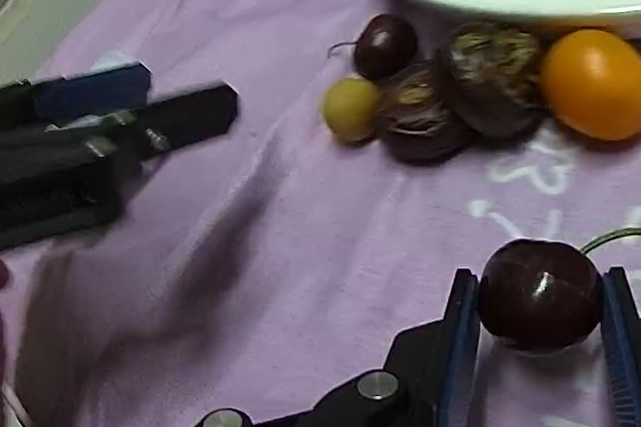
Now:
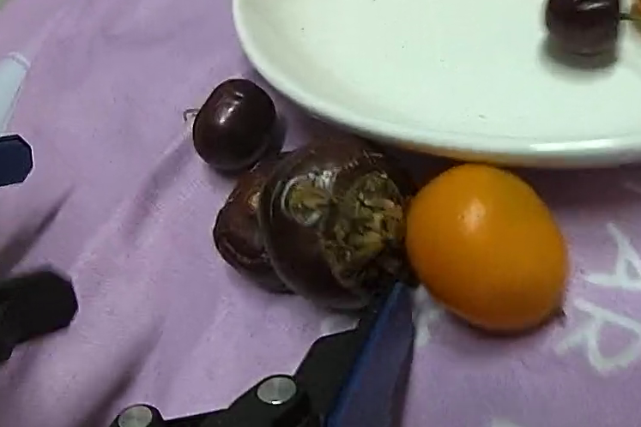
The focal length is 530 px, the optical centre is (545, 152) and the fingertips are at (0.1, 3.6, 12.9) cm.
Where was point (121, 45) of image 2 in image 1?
[236, 22]
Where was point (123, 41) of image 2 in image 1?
[236, 19]
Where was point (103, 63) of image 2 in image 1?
[221, 35]
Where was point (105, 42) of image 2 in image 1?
[216, 22]
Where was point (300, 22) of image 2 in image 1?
out of view
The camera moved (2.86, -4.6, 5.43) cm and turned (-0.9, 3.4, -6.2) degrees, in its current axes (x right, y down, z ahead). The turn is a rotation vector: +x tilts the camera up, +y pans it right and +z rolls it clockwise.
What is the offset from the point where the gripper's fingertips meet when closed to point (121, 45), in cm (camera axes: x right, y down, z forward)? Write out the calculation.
Match in image 1: (236, 22)
Lens distortion: too large to triangulate
Estimated depth ≈ 20.2 cm
Right of the camera ≈ -21.7 cm
Down from the camera ≈ -5.5 cm
Offset = (right, down, depth) - fingertips = (-21.7, -5.5, 20.2) - (0.1, 3.6, 12.9) = (-21.8, -9.1, 7.3) cm
Would closing now pinch that exact spot? no
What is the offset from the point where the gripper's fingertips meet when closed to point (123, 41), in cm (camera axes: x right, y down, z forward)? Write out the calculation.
Match in image 1: (236, 19)
Lens distortion: too large to triangulate
Estimated depth ≈ 20.4 cm
Right of the camera ≈ -21.8 cm
Down from the camera ≈ -5.7 cm
Offset = (right, down, depth) - fingertips = (-21.8, -5.7, 20.4) - (0.1, 3.6, 12.9) = (-21.9, -9.3, 7.5) cm
Would closing now pinch that exact spot? no
